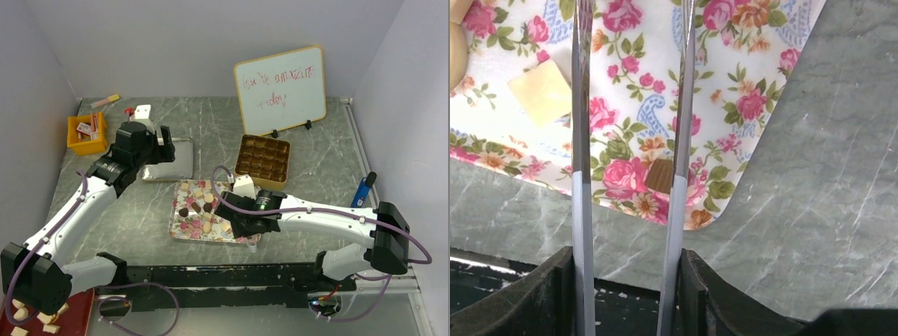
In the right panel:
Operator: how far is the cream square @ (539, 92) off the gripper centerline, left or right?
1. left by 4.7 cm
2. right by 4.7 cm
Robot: 1
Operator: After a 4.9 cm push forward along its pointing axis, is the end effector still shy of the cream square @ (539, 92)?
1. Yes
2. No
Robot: 1
